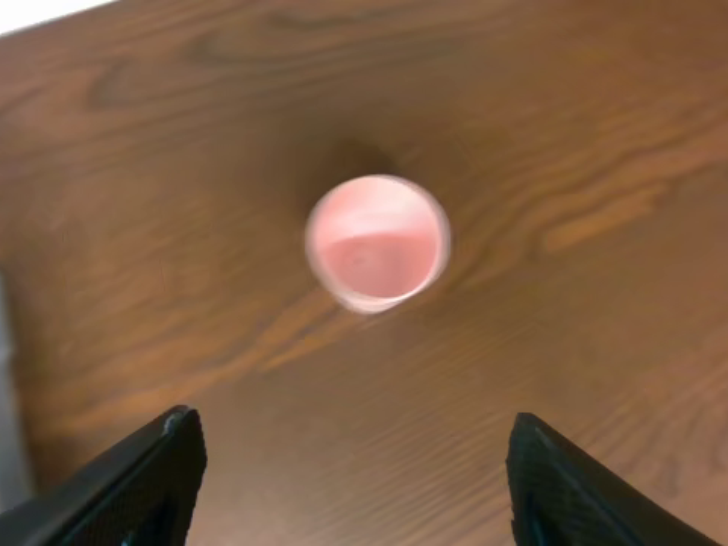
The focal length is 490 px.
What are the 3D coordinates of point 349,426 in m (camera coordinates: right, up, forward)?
(-0.010, -0.104, 0.334)

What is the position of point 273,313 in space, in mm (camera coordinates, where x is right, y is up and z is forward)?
(-65, -29, 355)

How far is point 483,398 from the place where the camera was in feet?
1.12

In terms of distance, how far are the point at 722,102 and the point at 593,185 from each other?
5.60 inches

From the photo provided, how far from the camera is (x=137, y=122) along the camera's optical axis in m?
0.40

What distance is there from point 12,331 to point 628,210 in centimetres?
47.0

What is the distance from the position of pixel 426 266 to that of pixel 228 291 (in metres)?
0.15

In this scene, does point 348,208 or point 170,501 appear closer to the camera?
point 170,501

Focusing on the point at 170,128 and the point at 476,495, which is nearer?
the point at 476,495

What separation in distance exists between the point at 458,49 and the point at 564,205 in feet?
0.54

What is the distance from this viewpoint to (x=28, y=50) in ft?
1.35

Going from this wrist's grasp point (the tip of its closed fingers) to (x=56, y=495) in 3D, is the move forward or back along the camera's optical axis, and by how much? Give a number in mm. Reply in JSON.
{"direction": "back", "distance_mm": 30}

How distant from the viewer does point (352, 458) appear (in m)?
0.33

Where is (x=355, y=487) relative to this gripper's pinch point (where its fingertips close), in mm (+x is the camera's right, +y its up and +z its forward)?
(-2, -107, 228)

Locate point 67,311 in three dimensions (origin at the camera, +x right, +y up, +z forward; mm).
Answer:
(-216, -28, 351)

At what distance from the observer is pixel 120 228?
1.213 feet

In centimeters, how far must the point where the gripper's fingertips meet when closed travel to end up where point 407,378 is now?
25.4

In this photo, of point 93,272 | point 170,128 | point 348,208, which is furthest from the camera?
point 170,128

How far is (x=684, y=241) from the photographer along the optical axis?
37.9cm

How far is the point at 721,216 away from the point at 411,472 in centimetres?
30.8

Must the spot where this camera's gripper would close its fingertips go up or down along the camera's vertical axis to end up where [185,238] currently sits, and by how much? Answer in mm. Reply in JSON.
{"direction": "up", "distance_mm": 60}

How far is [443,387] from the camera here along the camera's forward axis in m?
0.34

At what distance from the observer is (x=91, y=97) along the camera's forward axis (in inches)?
15.82

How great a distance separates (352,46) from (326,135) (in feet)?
0.30

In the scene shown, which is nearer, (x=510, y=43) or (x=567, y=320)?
(x=567, y=320)

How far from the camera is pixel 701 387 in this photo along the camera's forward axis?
0.35 meters

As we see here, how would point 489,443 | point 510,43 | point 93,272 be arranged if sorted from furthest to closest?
point 510,43 → point 93,272 → point 489,443
